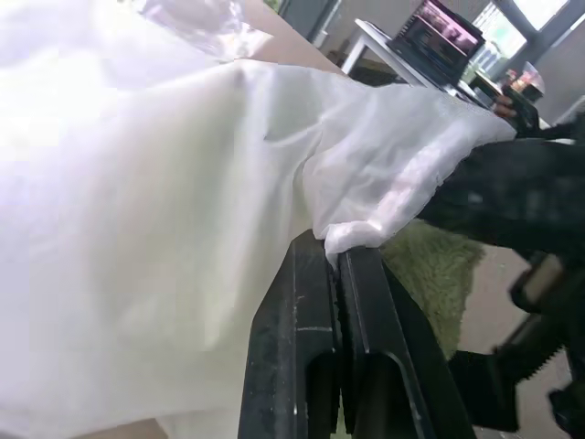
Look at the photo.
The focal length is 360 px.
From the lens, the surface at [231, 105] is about 105 millimeters away.
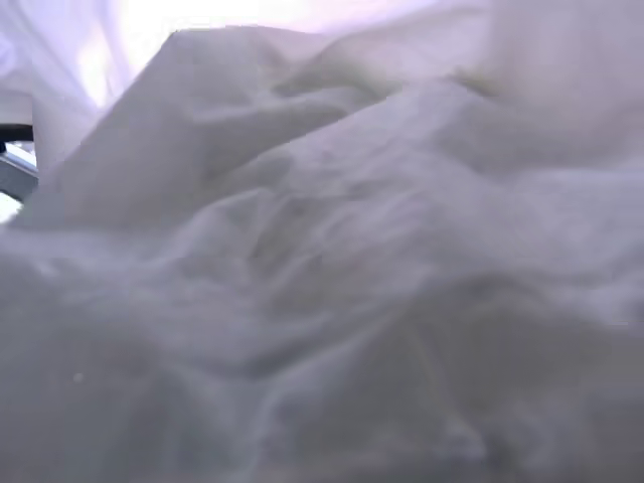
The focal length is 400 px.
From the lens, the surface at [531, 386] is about 77 millimeters away.
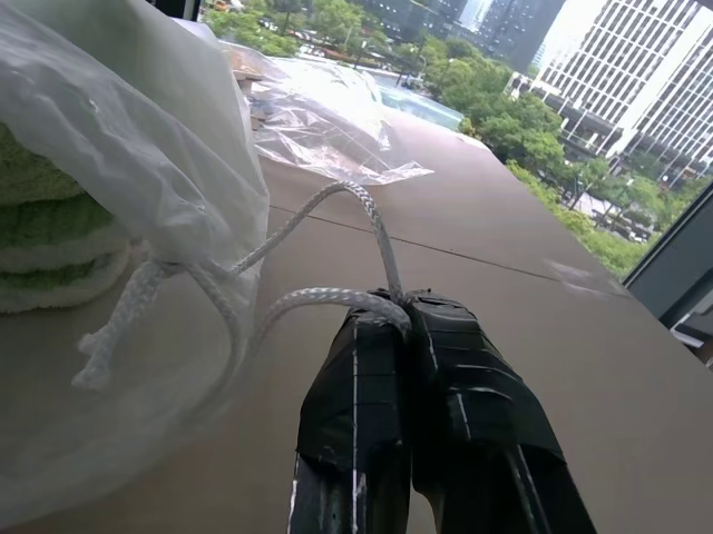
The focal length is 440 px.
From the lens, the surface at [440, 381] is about 63 millimeters away.
